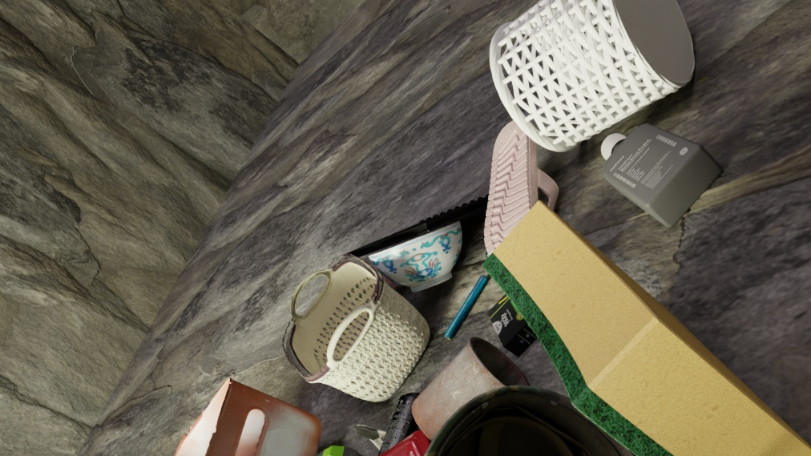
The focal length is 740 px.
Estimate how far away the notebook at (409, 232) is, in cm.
114.0
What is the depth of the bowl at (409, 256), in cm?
108.9
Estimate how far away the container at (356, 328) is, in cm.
108.5
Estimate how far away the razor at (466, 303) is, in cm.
101.2
